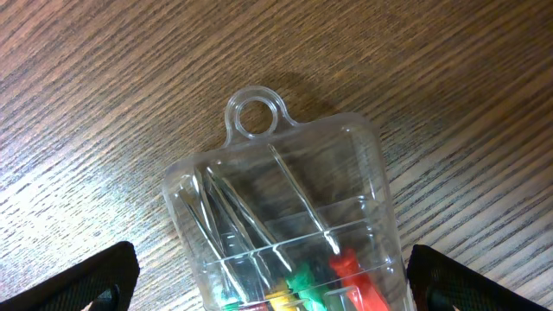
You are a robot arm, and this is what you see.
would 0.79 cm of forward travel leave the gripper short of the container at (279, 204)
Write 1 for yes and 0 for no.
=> 1
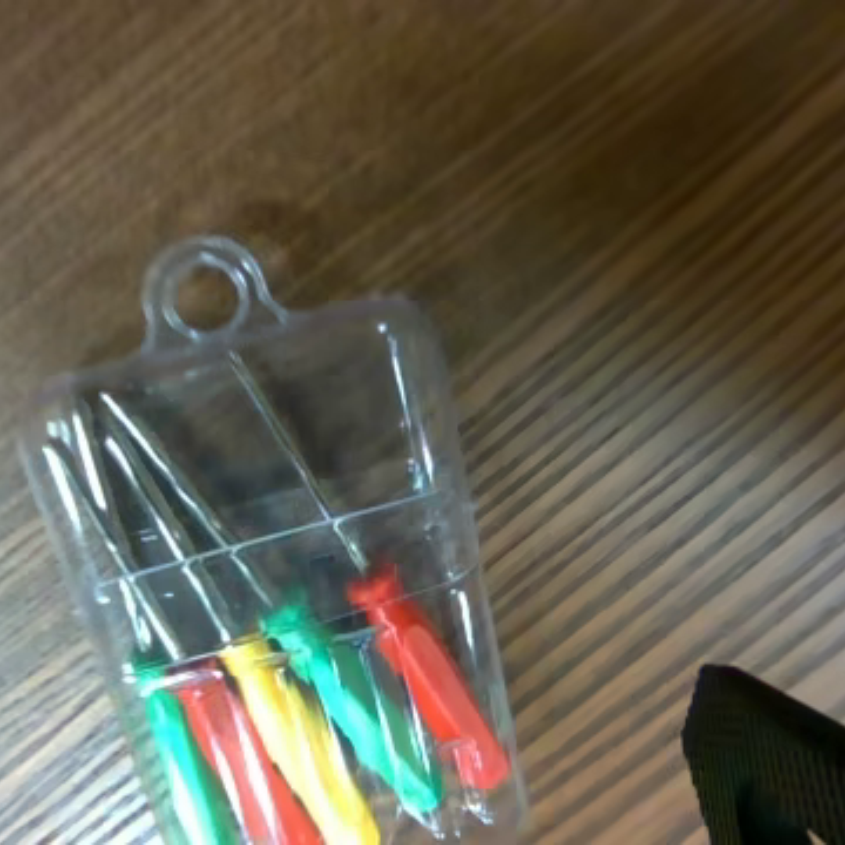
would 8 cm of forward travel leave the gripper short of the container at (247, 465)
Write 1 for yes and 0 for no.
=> 0
